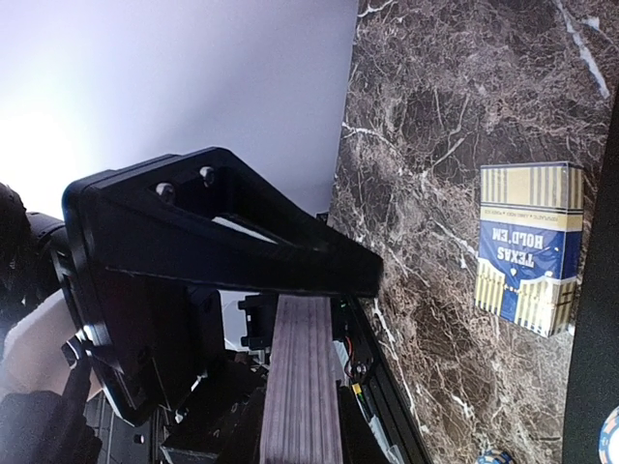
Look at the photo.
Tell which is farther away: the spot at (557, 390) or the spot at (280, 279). The spot at (557, 390) is deeper.
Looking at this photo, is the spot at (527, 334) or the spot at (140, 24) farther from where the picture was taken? The spot at (140, 24) is further.
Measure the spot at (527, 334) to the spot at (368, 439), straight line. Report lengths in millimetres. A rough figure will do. I get 165mm.
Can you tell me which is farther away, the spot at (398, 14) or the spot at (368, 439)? The more distant is the spot at (398, 14).
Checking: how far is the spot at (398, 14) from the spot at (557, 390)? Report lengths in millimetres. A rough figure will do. About 356mm, straight-line.
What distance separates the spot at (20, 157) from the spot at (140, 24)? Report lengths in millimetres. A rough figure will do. About 307mm, straight-line.
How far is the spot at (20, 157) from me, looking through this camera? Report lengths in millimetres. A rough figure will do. 419mm.
